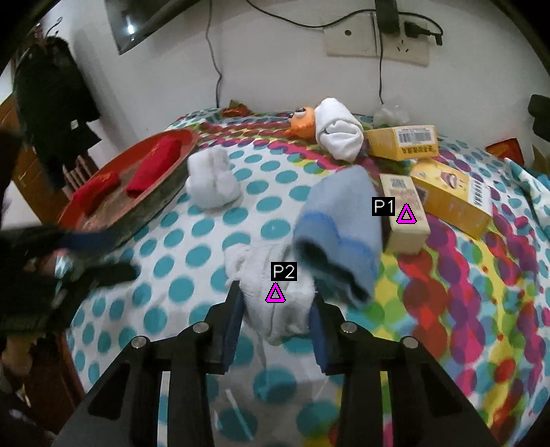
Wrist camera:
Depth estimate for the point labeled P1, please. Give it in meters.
0.121

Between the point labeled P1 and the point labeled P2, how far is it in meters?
0.099

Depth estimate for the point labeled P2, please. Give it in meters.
0.102

